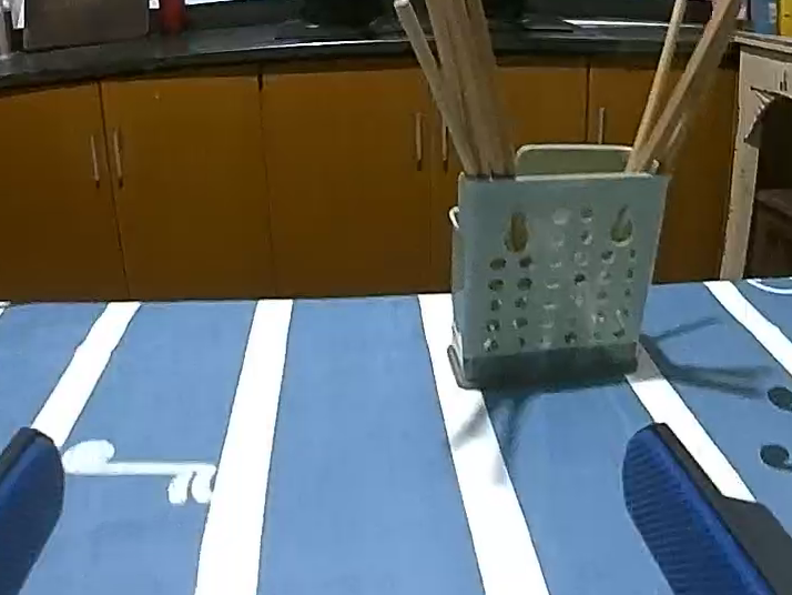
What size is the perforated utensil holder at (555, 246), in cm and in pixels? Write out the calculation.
Physical size ≈ 15.9 cm
Edge pixels: (554, 382), (563, 145)
Apparent size = sqrt((563 - 554)^2 + (382 - 145)^2) = 237 px
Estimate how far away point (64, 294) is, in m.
1.70
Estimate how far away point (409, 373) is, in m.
0.46
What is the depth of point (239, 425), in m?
0.41
